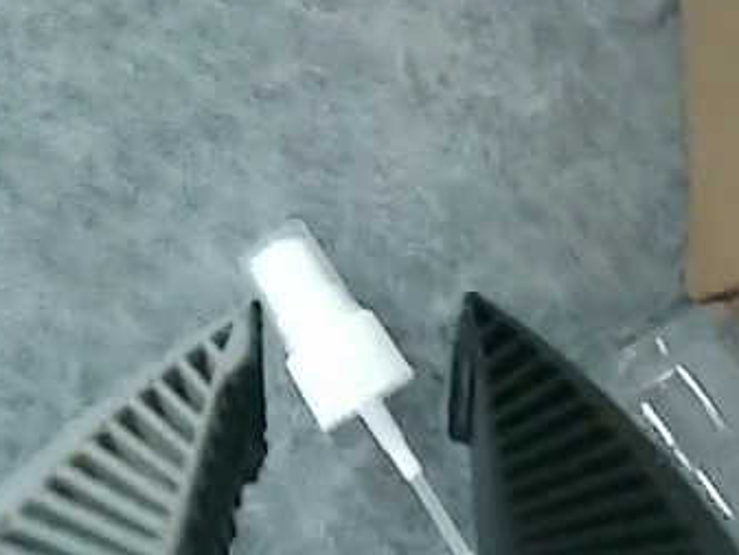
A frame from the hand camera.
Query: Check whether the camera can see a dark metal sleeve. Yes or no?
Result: no
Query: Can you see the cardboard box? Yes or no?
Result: yes
